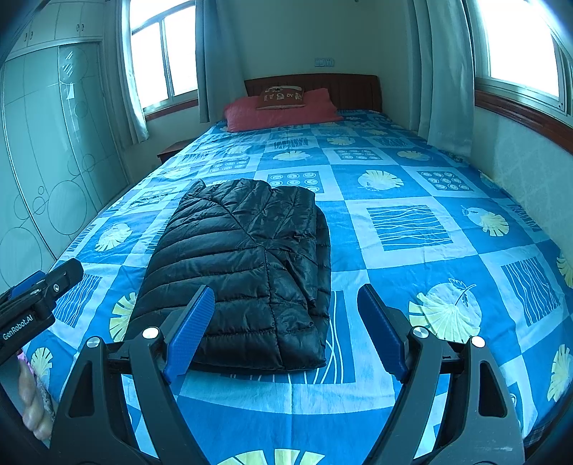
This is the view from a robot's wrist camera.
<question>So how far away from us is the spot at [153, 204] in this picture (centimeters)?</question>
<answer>About 59.9 centimeters</answer>
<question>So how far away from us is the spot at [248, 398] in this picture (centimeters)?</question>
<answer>About 18.5 centimeters</answer>
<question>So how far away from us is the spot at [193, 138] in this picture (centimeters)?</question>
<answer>About 186.6 centimeters</answer>
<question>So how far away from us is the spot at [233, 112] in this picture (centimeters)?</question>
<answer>About 145.8 centimeters</answer>
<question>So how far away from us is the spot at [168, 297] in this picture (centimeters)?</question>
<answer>About 20.9 centimeters</answer>
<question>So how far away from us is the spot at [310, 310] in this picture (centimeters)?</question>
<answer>About 22.1 centimeters</answer>
